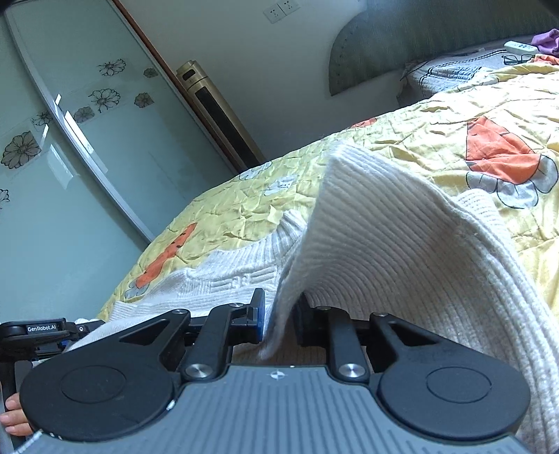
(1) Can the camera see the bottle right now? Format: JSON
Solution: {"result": false}
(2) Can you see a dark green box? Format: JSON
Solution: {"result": false}
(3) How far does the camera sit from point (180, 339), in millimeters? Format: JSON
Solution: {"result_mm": 76}
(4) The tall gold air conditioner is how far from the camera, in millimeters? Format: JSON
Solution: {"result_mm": 1179}
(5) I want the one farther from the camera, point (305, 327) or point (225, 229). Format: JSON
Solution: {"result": "point (225, 229)"}
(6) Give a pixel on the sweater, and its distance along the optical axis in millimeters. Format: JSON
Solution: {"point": [384, 238], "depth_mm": 99}
